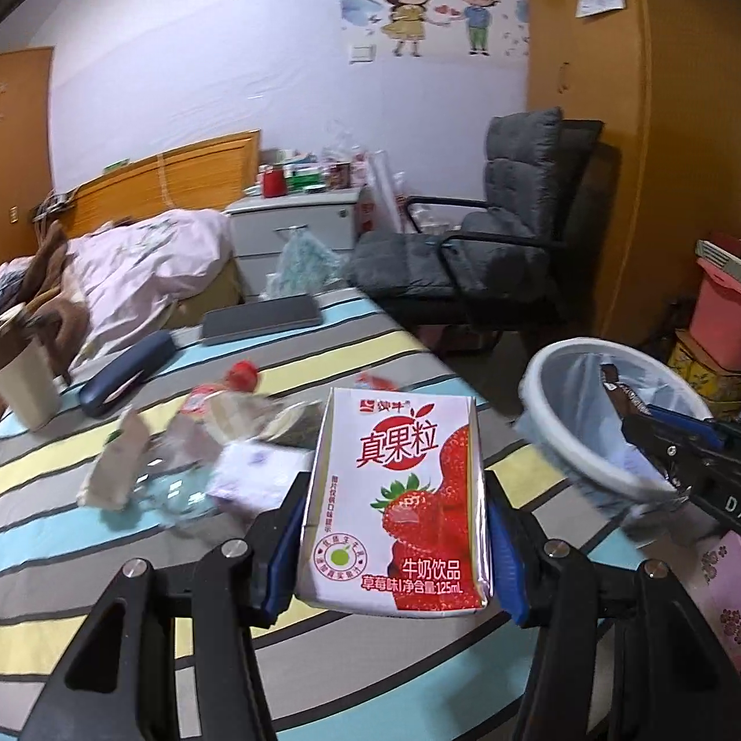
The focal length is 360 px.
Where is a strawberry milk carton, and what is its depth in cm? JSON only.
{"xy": [399, 498], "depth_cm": 9.4}
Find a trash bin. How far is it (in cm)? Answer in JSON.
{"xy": [567, 446], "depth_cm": 27.1}
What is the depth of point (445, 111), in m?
1.057
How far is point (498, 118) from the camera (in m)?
0.709
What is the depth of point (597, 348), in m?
0.406
